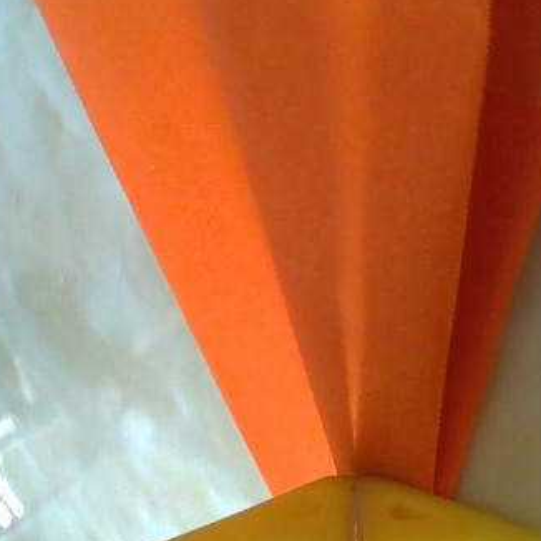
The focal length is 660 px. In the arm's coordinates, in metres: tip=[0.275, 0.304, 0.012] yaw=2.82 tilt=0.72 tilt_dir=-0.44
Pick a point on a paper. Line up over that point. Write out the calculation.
Paper: at (354, 105)
Where the gripper would land: (367, 501)
Gap right in the image ≈ 0.004 m
Gap up in the image ≈ 0.058 m
Image right, in the arm's axes = (cos(yaw), sin(yaw)) = (cos(2.82), sin(2.82)) = (-0.949, 0.316)
Image up, in the arm's axes = (-sin(yaw), cos(yaw)) = (-0.316, -0.949)
Move = gap right · image right + gap up · image up = 0.004 · (-0.949, 0.316) + 0.058 · (-0.316, -0.949) = (-0.022, -0.054) m
Target = tip + move = (0.275, 0.304) + (-0.022, -0.054) = (0.253, 0.250) m
Length of the move = √((-0.022)² + (-0.054)²) = 0.058 m
Already lined up (within 0.02 m)? 0.058 ≥ 0.02, so no
